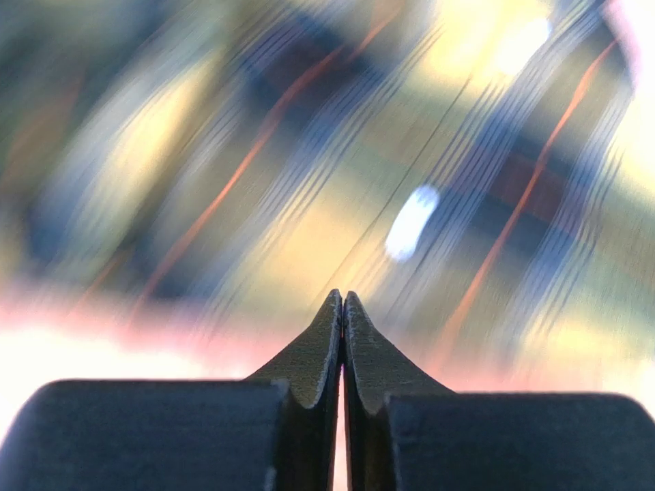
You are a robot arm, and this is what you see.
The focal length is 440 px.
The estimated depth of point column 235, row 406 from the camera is 3.3 centimeters.
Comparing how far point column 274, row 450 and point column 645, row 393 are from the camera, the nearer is point column 274, row 450.
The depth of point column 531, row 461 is 3.0 centimeters.
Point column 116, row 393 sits 3.4 centimeters from the camera.
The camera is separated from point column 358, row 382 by 7.8 centimeters.
